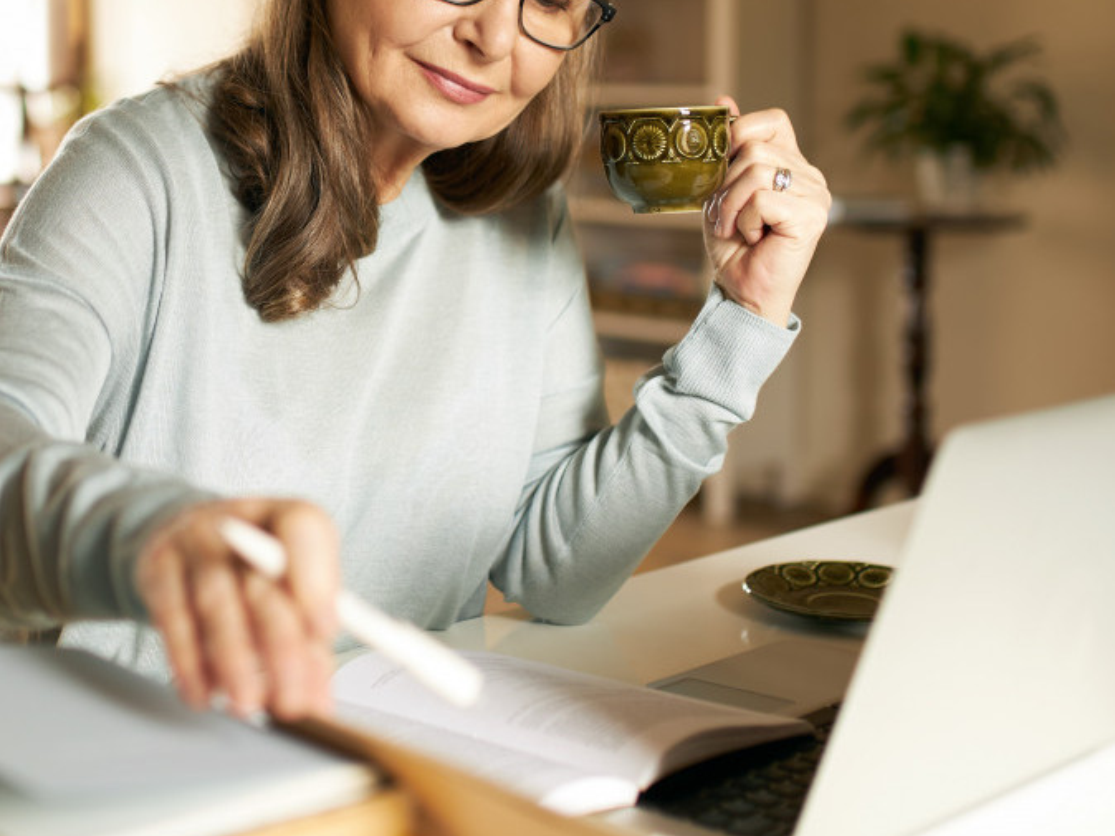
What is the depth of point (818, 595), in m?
1.230
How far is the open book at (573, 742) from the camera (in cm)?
90.1
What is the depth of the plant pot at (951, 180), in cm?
388.5
